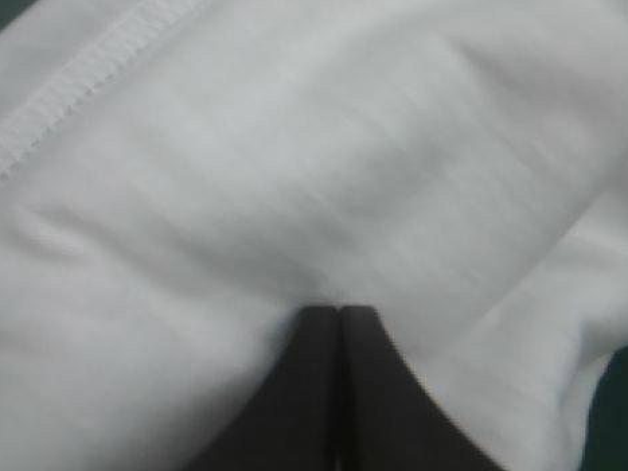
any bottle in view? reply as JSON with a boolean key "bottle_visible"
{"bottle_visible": false}

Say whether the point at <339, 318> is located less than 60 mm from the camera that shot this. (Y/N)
N

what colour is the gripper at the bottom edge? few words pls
black or very dark grey

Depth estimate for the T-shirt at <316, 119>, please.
approximately 117 mm

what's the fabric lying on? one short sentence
It's lying on a dark green surface.

